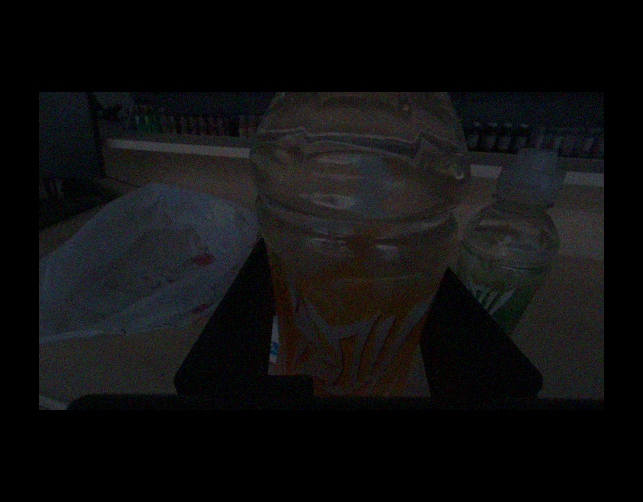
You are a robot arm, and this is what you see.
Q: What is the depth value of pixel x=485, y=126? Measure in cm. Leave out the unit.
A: 173.4
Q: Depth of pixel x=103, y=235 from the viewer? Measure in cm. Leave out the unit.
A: 48.4
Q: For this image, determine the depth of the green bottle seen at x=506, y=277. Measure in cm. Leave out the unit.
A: 23.2
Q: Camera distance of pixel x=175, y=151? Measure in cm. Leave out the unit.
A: 62.3
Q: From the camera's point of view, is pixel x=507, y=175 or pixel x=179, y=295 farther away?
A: pixel x=179, y=295
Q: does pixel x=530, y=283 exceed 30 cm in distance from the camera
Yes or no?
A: No.
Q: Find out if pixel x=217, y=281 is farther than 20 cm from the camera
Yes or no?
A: Yes.
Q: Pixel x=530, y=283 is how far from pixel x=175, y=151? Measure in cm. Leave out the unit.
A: 66.5
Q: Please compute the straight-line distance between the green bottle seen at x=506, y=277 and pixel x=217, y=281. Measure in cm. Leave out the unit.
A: 34.6
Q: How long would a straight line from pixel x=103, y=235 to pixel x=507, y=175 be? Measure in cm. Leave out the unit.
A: 57.1
